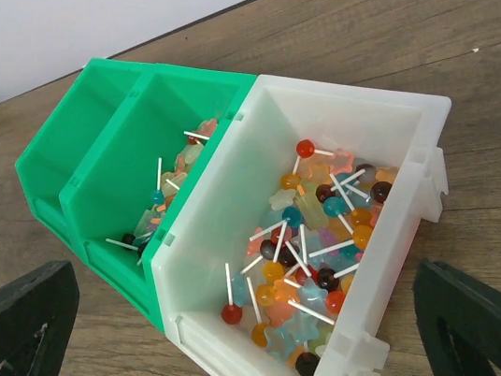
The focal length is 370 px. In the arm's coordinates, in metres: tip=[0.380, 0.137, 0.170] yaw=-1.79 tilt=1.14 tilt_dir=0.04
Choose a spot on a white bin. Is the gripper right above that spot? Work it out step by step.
White bin: pixel (221, 208)
Spot straight below the gripper: (334, 333)
Offset right in the picture: about -0.067 m
Offset up in the picture: about 0.081 m
Picture right, in the arm's axes = (cos(yaw), sin(yaw)) = (cos(-1.79), sin(-1.79)) = (-0.217, -0.976)
Picture up, in the arm's axes = (-sin(yaw), cos(yaw)) = (0.976, -0.217)
Move = offset right * picture right + offset up * picture up = -0.067 * (-0.217, -0.976) + 0.081 * (0.976, -0.217) = (0.094, 0.048) m
Goal = tip + move = (0.380, 0.137) + (0.094, 0.048) = (0.474, 0.185) m
Distance to move = sqrt(0.094^2 + 0.048^2) = 0.106 m
Lined up (within 0.02 m)? 0.106 >= 0.02, so no
